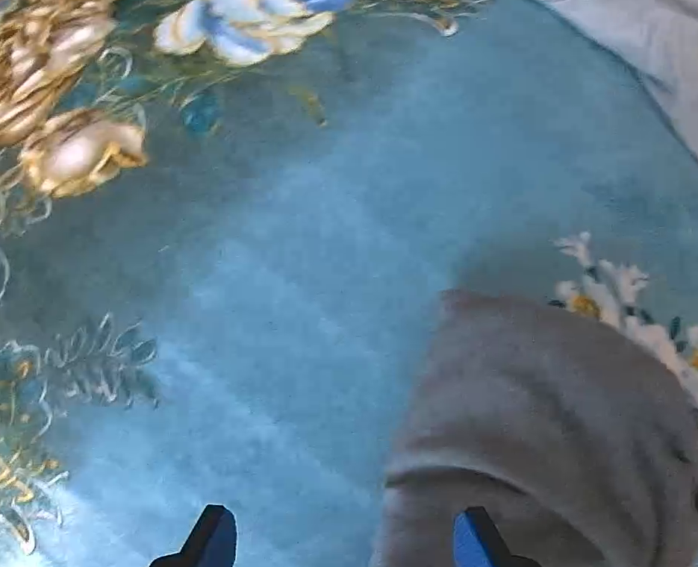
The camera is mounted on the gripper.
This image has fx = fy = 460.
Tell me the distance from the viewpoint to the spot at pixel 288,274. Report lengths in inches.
Approximately 12.5 in.

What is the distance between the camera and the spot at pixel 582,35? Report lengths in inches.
It's about 15.4 in away.

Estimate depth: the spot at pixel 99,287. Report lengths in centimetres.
30.9 cm from the camera.

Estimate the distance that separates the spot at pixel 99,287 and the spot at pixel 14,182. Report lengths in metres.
Estimated: 0.150 m.

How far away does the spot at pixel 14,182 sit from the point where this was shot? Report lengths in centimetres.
Its depth is about 32.5 cm.

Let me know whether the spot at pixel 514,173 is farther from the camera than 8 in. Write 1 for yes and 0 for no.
1

